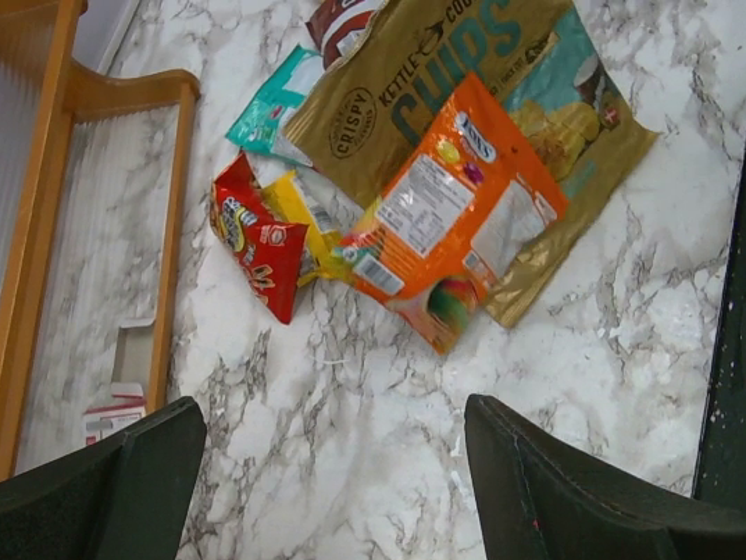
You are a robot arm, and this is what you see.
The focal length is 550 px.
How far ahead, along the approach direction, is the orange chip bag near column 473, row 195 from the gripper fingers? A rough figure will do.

250 mm

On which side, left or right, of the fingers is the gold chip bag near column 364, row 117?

right

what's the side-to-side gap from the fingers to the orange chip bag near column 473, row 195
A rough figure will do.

91 mm right

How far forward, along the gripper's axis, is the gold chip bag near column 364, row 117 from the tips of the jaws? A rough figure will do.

258 mm

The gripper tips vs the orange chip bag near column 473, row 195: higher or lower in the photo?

lower

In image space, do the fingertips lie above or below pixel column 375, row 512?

above

